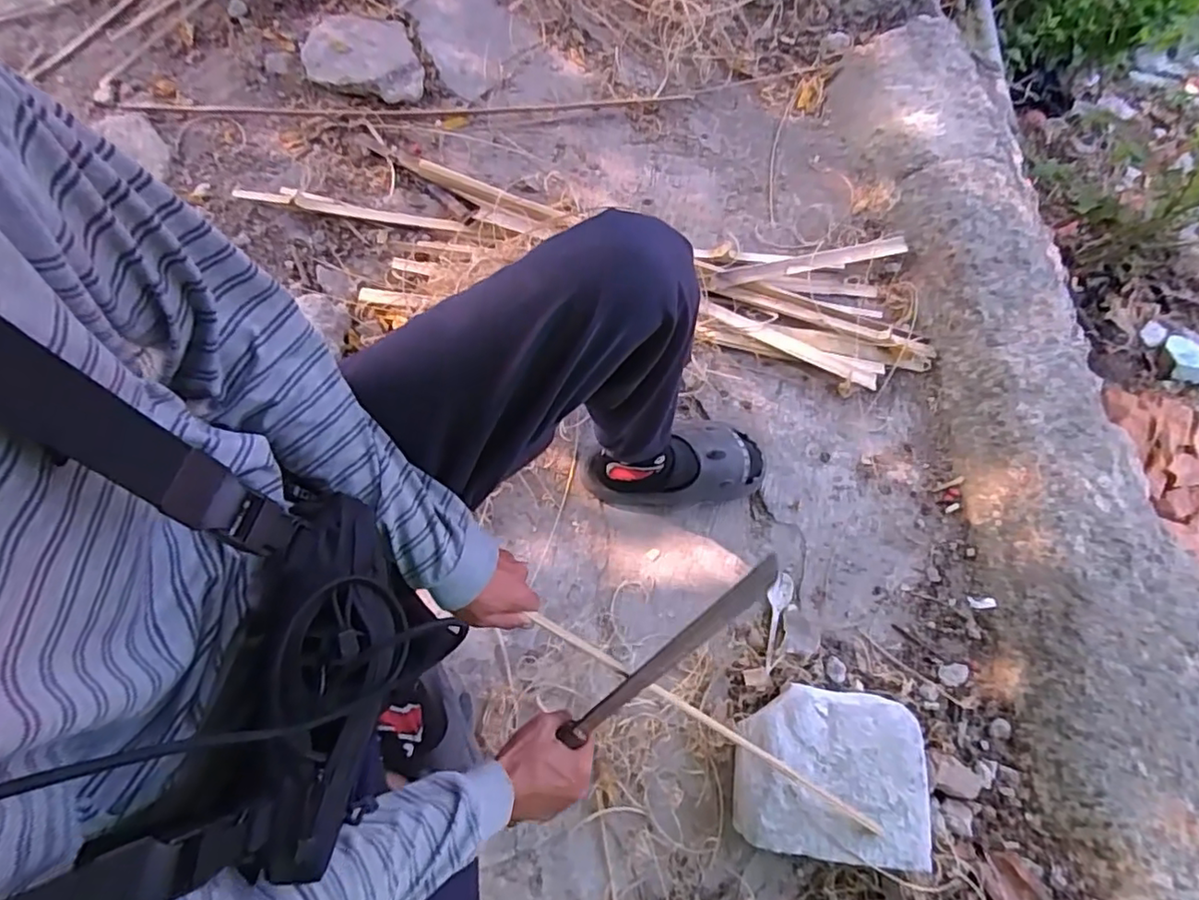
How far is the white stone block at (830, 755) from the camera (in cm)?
79.1
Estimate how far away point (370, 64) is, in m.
1.119
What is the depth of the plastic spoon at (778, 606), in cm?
90.3
